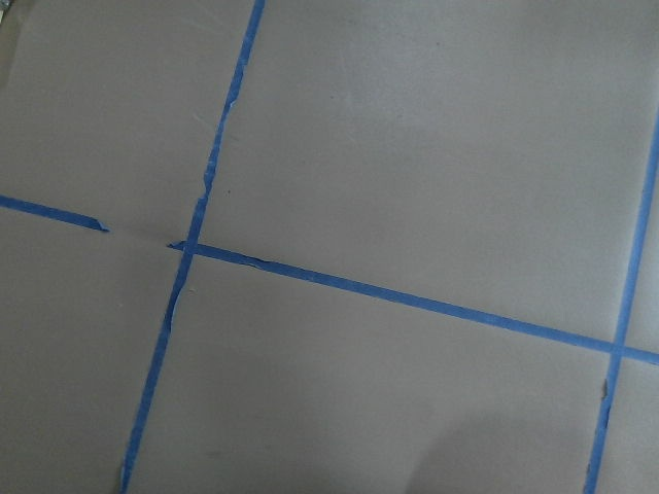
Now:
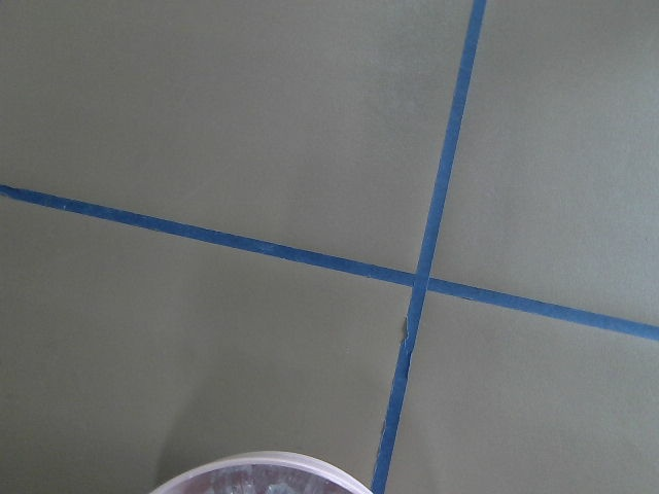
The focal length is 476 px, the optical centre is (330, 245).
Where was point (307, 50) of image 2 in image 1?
[520, 147]
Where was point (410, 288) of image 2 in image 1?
[608, 355]
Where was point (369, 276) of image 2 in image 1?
[575, 344]
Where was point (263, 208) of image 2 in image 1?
[485, 284]
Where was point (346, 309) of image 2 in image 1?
[557, 371]
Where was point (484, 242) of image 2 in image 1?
out of view
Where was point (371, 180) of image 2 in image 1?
[576, 263]
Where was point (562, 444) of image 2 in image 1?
out of view
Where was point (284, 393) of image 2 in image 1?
[507, 442]
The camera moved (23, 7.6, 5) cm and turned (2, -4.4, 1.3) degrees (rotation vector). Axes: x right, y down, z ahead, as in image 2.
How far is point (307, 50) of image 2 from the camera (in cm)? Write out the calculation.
Match in image 1: (520, 147)
Lens distortion: small
With the camera's turn undone = (520, 147) rotated by (-2, 4.4, -1.3) degrees = (560, 156)
Parallax in x = 560 - 307 = 253 px
Pixels from centre = 560 - 330 = 230 px
Depth = (focal length * move right - pixels from centre * move ahead) / parallax = (476 * 23 - 230 * 5) / 253 = (10948 - 1150) / 253 = 9798 / 253 = 38.7 cm
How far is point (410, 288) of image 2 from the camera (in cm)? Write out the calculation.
Match in image 1: (608, 355)
Lens distortion: small
With the camera's turn undone = (608, 355) rotated by (-2, 4.4, -1.3) degrees = (665, 372)
Parallax in x = 665 - 410 = 255 px
Pixels from centre = 665 - 330 = 335 px
Depth = (focal length * move right - pixels from centre * move ahead) / parallax = (476 * 23 - 335 * 5) / 255 = (10948 - 1675) / 255 = 9273 / 255 = 36.4 cm
